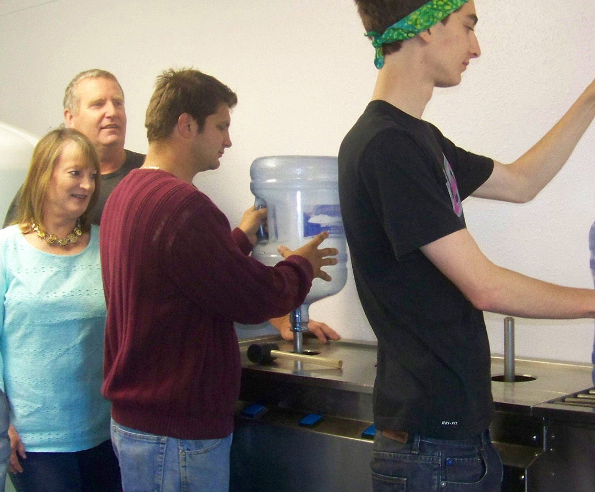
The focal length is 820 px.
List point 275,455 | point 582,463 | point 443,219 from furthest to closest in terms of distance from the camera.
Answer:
point 275,455, point 582,463, point 443,219

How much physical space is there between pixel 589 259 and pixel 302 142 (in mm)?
996

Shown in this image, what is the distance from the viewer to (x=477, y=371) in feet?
4.37

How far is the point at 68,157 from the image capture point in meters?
2.04

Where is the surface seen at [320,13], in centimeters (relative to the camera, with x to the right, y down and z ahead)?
(7, -72, 255)

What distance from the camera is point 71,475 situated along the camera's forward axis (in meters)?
2.01

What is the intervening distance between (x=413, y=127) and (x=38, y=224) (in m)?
1.11

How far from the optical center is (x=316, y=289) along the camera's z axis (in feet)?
6.83

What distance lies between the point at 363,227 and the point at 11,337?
1074 millimetres

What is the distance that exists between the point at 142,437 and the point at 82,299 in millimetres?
514

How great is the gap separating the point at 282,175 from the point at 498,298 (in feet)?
3.56

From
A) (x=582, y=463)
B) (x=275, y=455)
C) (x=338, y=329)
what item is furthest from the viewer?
(x=338, y=329)

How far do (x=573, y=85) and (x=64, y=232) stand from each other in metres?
1.33

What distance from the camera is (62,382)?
2.00 m

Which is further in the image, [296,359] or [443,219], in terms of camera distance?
[296,359]

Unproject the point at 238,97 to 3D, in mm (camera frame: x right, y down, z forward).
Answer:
(-199, -507, 2806)

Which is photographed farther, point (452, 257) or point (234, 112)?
point (234, 112)

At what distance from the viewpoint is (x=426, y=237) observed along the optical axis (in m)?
1.23

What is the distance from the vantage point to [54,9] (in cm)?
346

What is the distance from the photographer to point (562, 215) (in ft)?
6.76

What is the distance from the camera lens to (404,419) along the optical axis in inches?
51.9

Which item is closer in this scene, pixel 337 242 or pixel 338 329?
pixel 337 242

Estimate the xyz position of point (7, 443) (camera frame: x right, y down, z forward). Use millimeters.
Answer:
(-608, 415, 1761)
